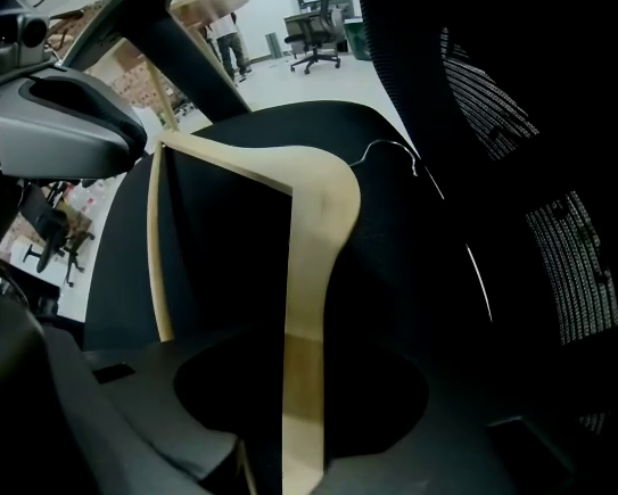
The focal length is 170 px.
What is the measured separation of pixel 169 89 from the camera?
7.831 ft

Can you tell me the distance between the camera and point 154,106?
2350 mm

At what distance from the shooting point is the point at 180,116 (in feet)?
8.097

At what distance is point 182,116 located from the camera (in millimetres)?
2495
